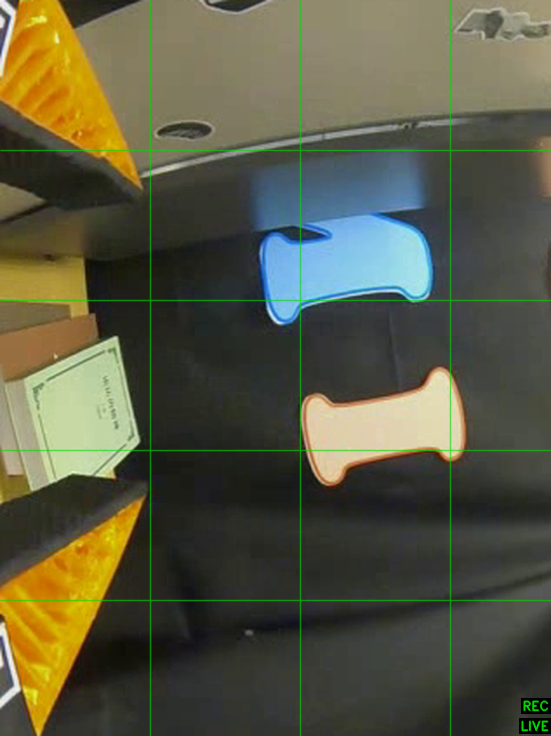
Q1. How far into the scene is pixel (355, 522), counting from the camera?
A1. about 36.8 inches

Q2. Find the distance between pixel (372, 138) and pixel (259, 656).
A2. about 30.7 inches

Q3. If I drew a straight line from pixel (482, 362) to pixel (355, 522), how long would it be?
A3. about 14.7 inches

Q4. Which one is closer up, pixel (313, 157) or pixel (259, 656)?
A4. pixel (313, 157)

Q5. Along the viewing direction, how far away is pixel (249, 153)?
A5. about 15.7 inches

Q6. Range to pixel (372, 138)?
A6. about 14.7 inches

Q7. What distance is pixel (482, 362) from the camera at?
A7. about 34.2 inches

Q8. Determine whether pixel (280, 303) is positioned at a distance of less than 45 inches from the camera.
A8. yes

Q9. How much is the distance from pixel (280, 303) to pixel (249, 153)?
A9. about 19.4 inches

